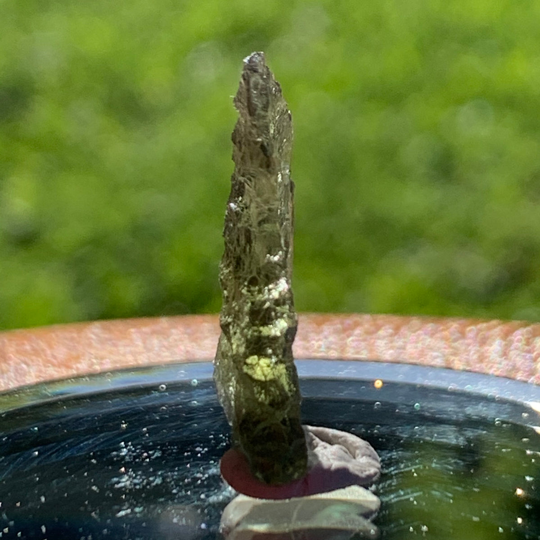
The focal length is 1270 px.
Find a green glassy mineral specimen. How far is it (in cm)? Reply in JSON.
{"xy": [259, 285], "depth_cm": 8.0}
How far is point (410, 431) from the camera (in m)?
0.090
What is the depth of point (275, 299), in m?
0.079
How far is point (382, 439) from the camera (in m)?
0.089
